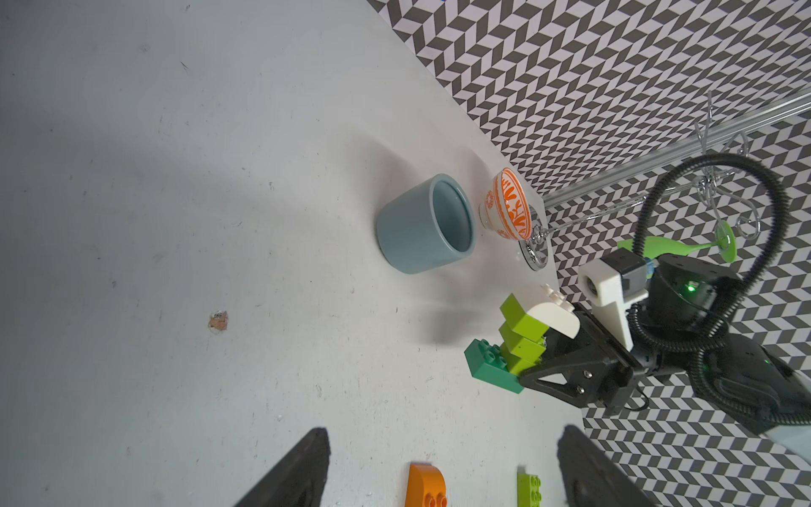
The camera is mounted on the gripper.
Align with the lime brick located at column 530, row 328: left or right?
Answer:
Right.
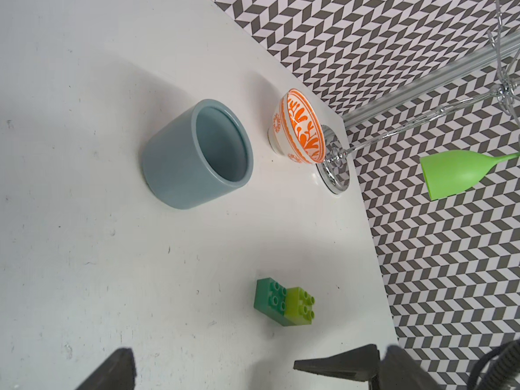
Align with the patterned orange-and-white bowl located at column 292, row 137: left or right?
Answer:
Right.
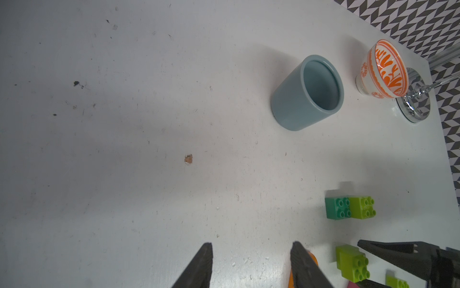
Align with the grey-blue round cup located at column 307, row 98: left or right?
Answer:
Right.
